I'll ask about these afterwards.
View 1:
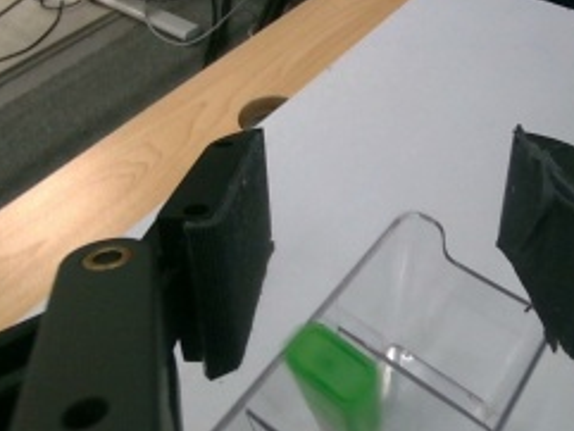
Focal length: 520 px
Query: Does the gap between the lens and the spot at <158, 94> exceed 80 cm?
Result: Yes
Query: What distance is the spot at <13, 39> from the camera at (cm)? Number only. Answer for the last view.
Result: 172.9
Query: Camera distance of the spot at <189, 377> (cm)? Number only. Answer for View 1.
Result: 25.4
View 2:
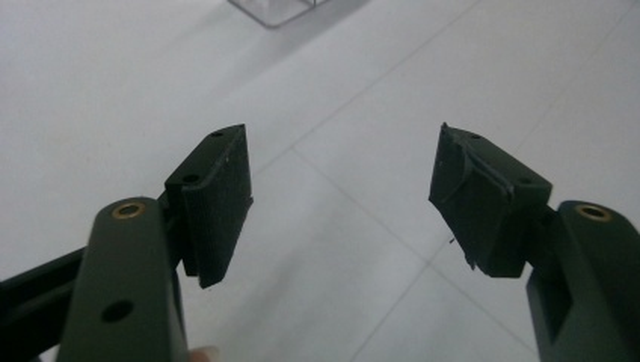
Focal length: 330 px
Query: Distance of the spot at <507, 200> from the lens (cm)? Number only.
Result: 7.7
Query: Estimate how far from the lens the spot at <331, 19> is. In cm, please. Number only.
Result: 24.6
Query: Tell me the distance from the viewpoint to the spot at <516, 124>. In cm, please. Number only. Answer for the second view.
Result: 19.9
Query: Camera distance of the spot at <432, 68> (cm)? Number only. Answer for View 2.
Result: 22.2
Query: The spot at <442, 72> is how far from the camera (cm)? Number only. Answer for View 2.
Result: 22.0
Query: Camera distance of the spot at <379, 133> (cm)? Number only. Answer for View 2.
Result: 19.1
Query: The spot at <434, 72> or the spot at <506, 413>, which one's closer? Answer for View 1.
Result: spot at <506, 413>
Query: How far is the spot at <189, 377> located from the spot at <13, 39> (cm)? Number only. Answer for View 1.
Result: 179.1
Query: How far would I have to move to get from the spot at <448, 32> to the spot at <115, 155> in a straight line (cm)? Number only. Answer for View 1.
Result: 28.6
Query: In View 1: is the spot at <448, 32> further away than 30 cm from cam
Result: Yes
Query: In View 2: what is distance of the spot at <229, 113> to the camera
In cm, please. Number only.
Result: 19.4
